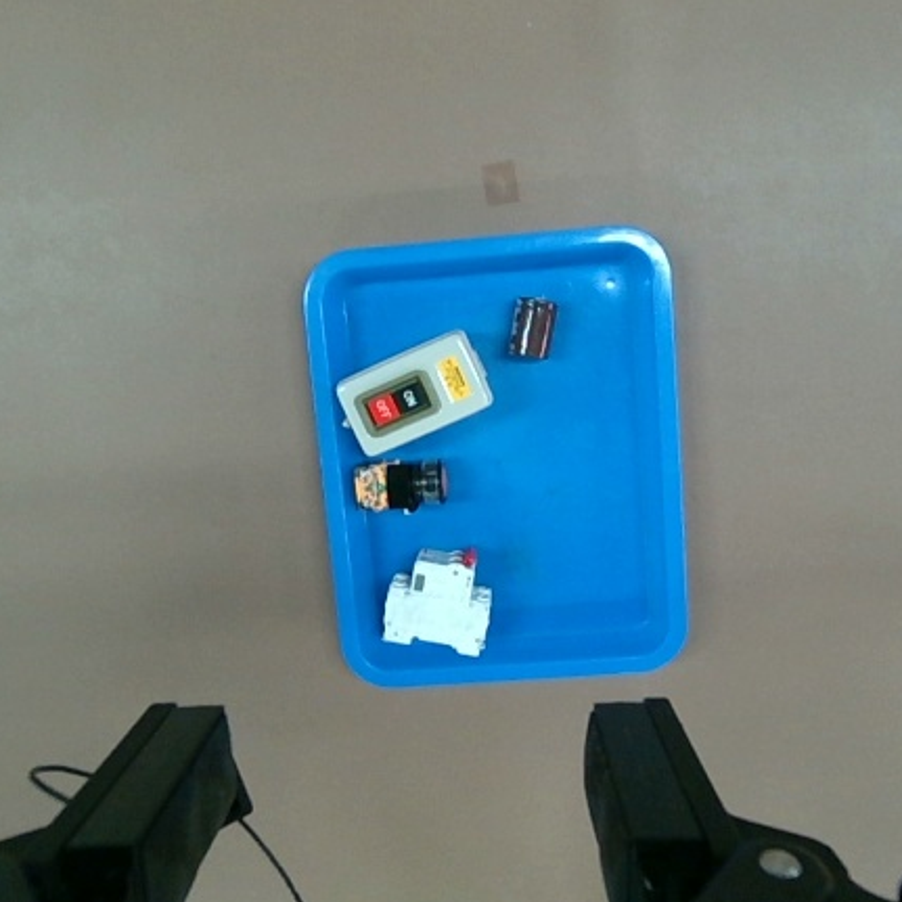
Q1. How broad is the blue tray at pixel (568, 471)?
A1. Around 26.2cm

